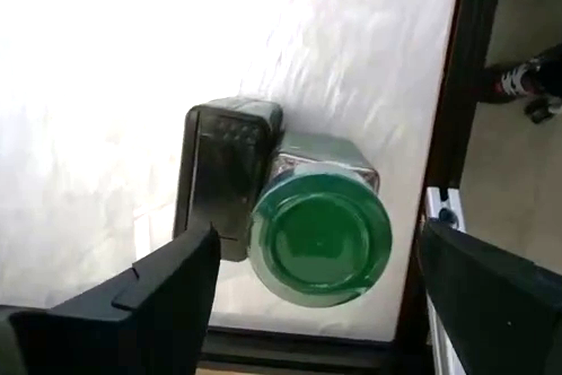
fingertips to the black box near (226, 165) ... 0.032 m to the left; 0.012 m up; 0.035 m forward
